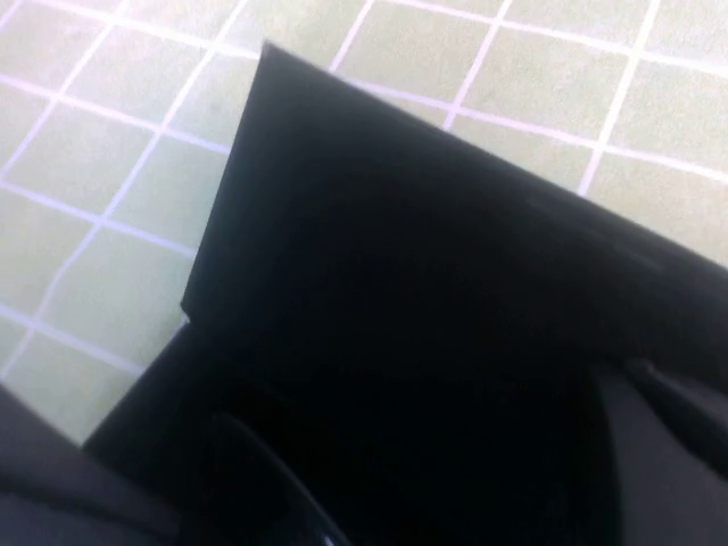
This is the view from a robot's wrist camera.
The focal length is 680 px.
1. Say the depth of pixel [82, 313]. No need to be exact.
Approximately 0.22m.
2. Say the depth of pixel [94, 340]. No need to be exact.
Approximately 0.21m.
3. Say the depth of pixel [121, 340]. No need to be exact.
Approximately 0.21m.
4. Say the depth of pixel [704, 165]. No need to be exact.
Approximately 0.20m.
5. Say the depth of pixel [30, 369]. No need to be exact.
Approximately 0.21m.
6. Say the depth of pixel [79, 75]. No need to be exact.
Approximately 0.26m.
